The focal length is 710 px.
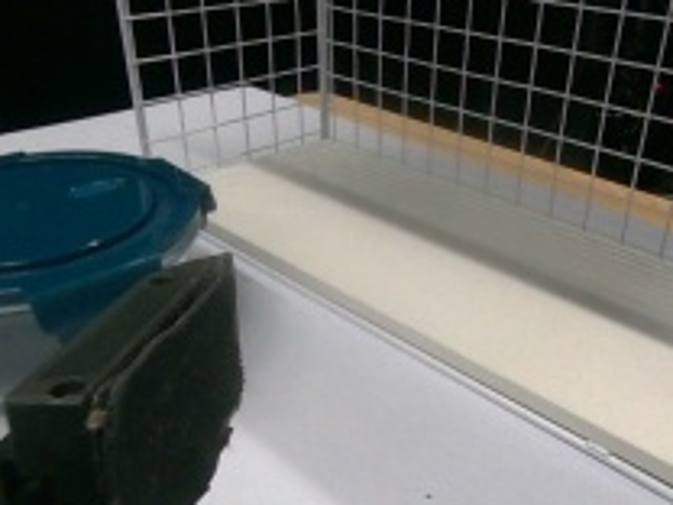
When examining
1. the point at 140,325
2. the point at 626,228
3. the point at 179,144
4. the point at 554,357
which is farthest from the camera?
the point at 179,144

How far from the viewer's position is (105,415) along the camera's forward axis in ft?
0.218

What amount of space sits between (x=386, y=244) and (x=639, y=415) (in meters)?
0.183

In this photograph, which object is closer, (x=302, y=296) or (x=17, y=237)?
(x=17, y=237)

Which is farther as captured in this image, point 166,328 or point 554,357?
point 554,357

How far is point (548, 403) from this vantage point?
11.24 inches

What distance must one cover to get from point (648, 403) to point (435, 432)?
0.091 metres

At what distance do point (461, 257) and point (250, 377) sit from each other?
13.8 cm

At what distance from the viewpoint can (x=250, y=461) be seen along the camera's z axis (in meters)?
0.281

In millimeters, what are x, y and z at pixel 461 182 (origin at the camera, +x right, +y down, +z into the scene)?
(89, -49, 492)

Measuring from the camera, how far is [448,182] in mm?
492

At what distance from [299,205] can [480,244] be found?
0.398 ft

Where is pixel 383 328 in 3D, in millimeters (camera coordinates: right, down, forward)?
(25, 38, 353)

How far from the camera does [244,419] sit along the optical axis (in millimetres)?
305

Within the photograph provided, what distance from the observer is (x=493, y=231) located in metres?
0.423

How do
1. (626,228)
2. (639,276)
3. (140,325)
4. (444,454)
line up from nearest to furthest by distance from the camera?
(140,325)
(444,454)
(639,276)
(626,228)

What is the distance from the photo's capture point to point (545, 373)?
30.0 centimetres

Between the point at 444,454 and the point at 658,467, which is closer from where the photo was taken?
the point at 658,467

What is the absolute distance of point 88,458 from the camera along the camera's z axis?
66 mm

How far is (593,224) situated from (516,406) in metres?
0.180

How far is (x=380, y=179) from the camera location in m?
0.497

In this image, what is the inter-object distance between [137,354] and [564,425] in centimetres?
24.5

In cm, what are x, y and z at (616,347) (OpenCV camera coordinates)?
(13.1, 4.5, 31.4)
